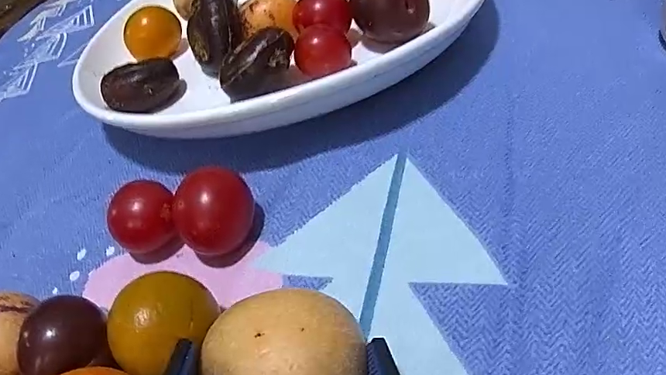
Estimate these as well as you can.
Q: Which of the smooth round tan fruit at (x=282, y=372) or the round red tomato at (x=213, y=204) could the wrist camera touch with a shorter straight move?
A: the smooth round tan fruit
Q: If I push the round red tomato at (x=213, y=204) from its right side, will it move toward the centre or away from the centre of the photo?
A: away from the centre
